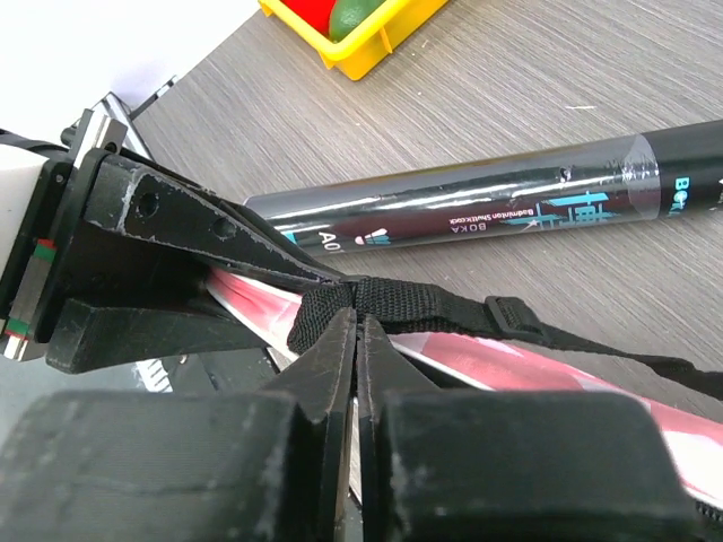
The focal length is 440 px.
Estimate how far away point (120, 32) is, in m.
0.59
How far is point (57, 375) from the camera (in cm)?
50.2
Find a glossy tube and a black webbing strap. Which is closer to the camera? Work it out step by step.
Glossy tube: pixel (663, 174), depth ≈ 30.4 cm
Black webbing strap: pixel (408, 307), depth ≈ 15.2 cm
Compare the depths: 15.2 < 30.4
Closer to the camera: black webbing strap
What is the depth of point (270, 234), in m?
0.22
